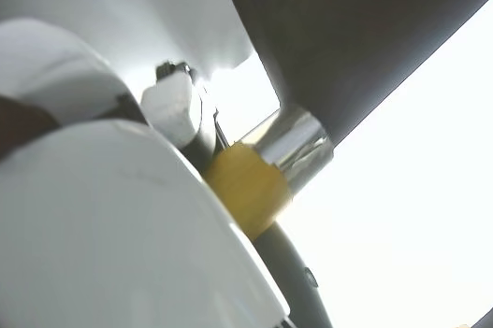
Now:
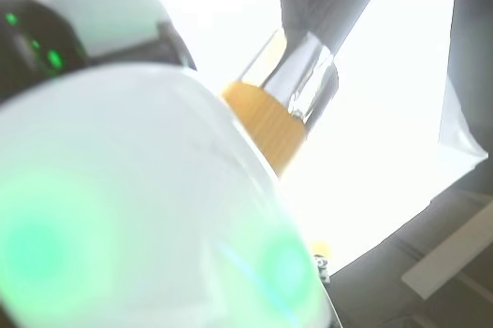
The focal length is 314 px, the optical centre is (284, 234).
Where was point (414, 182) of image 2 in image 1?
out of view
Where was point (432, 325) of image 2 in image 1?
out of view
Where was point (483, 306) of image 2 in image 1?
out of view
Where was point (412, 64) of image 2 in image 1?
out of view
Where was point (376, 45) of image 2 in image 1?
[467, 120]
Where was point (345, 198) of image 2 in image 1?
[450, 271]
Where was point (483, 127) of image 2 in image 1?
out of view
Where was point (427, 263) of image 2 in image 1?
out of view
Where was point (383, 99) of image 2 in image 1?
[478, 168]
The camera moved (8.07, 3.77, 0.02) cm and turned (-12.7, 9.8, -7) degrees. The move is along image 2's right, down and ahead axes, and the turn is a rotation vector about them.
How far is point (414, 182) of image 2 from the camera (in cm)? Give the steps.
In image 1: out of view, so can't triangulate
Depth ≈ 68.0 cm
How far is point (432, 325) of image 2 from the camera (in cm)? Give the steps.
In image 1: out of view, so can't triangulate
Depth ≈ 229.4 cm
